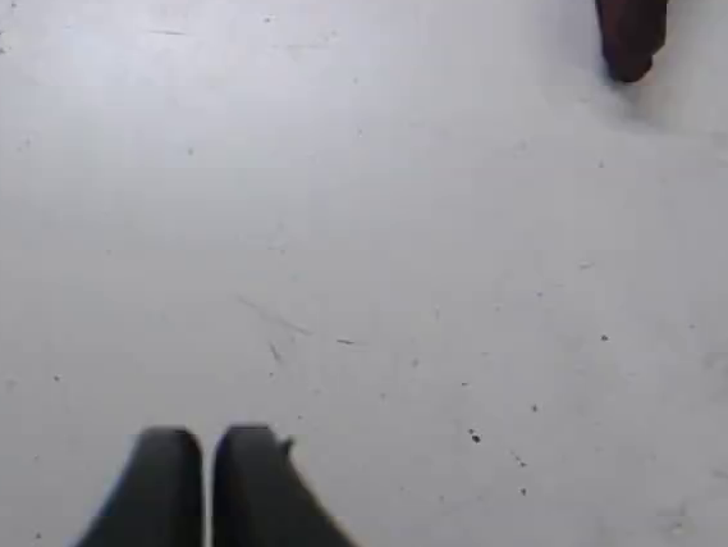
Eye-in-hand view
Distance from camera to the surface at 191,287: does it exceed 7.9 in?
yes
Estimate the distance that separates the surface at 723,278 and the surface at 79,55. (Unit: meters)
0.179 m
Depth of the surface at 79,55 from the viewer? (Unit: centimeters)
30.4 cm
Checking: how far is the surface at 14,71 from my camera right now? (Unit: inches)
11.8 in
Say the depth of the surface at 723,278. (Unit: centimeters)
31.8 cm
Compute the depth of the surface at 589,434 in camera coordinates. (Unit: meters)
0.303 m
